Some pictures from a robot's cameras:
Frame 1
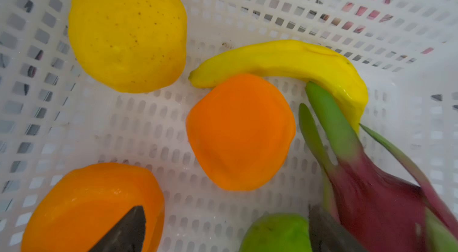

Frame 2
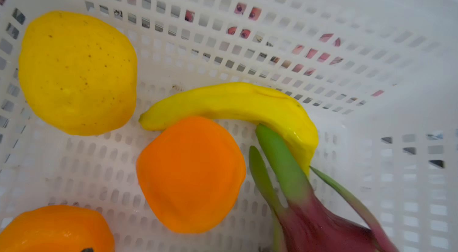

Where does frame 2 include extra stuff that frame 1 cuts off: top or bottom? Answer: Top
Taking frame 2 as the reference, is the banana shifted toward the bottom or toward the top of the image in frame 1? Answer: Toward the top
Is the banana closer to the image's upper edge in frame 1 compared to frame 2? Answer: Yes
